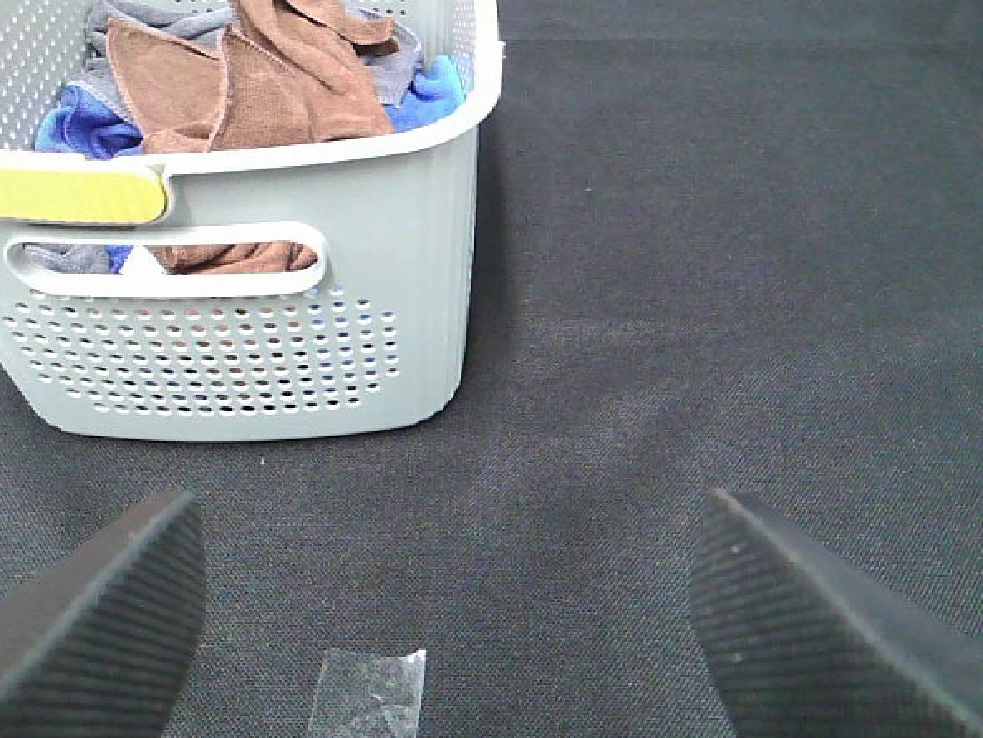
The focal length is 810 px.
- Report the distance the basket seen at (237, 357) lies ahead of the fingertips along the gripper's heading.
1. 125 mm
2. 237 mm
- 2.
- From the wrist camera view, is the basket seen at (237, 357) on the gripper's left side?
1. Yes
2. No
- 1.
